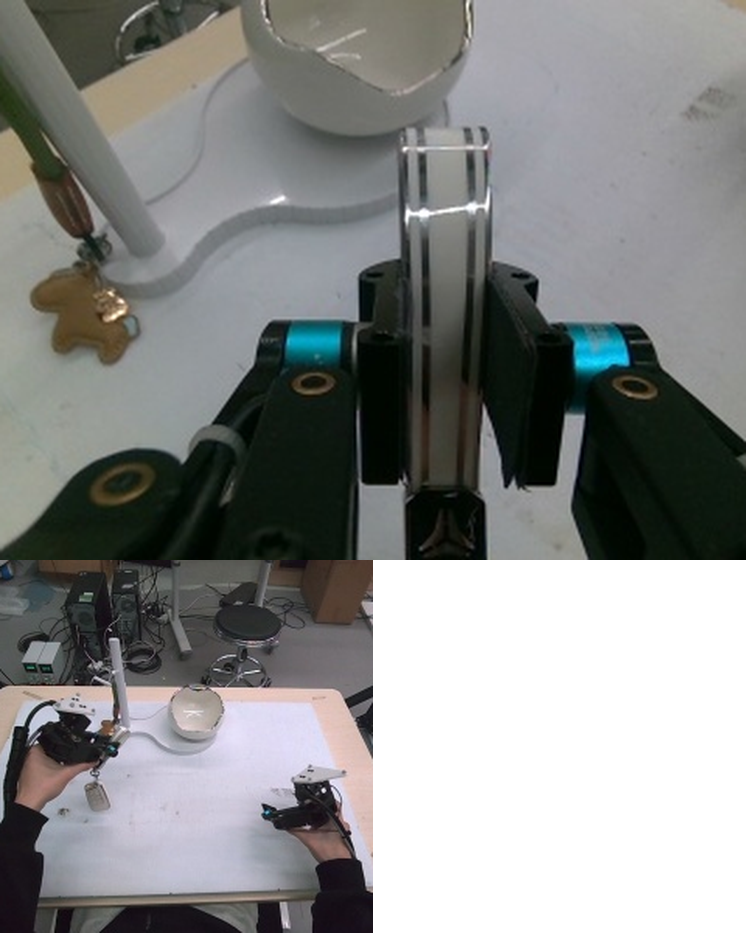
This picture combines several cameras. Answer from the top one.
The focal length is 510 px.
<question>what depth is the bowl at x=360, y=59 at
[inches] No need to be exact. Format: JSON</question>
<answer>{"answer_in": 14}</answer>
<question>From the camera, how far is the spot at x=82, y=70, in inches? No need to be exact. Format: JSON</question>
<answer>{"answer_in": 54}</answer>
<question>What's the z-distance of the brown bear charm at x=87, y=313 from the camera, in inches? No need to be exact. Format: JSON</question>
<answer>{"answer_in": 11}</answer>
